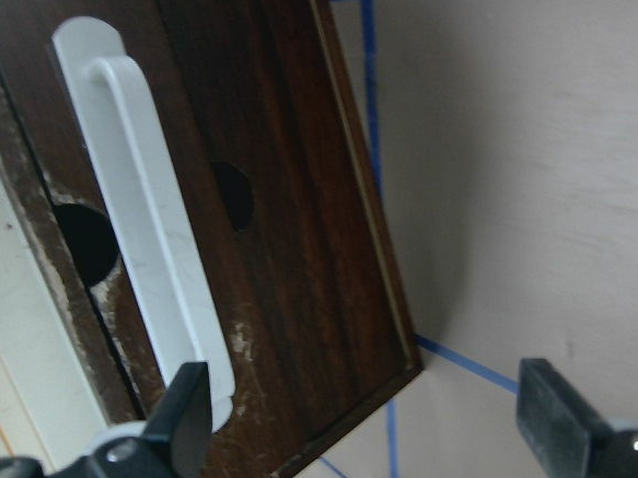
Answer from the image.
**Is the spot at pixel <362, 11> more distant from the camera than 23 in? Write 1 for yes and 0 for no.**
0

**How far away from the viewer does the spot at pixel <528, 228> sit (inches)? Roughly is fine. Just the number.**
11

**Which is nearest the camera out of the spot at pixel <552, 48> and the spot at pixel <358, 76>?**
spot at pixel <552, 48>

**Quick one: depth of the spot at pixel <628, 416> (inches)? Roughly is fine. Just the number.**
11

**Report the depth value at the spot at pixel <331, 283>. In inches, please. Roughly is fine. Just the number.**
13

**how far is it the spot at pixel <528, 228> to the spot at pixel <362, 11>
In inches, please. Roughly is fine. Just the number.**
6

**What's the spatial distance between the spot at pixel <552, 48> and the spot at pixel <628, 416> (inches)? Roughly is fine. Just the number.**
8

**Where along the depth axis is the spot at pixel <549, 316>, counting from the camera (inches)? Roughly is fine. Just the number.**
11

